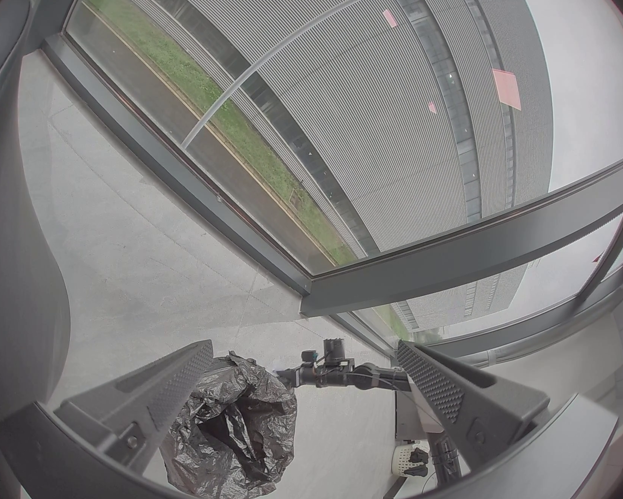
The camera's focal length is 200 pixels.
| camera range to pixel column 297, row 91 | 14 in |
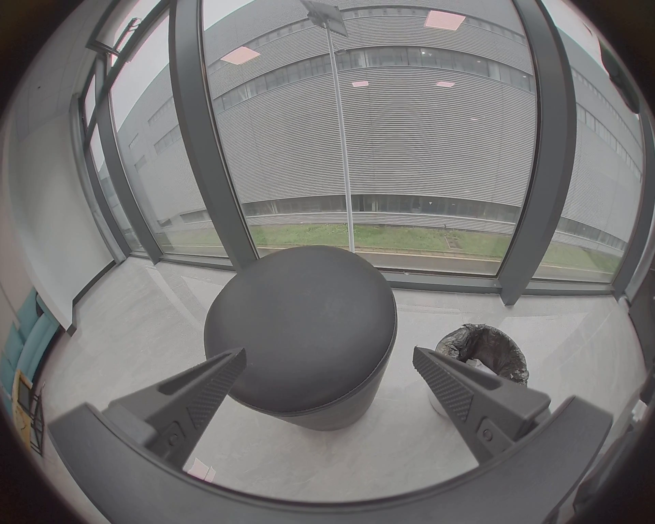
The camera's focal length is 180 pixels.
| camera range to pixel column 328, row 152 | 26 in |
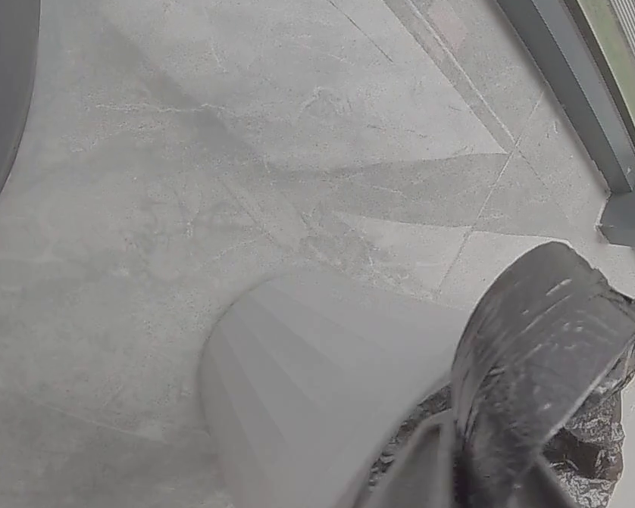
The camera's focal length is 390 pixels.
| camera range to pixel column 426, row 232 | 16 in |
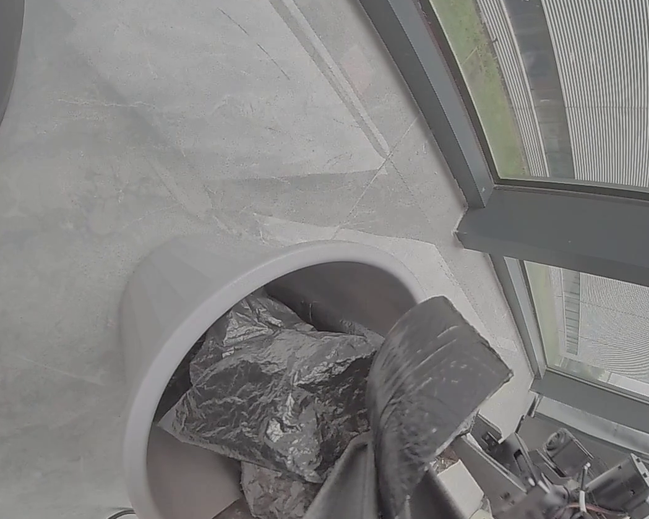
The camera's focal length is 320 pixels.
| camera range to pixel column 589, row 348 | 42 in |
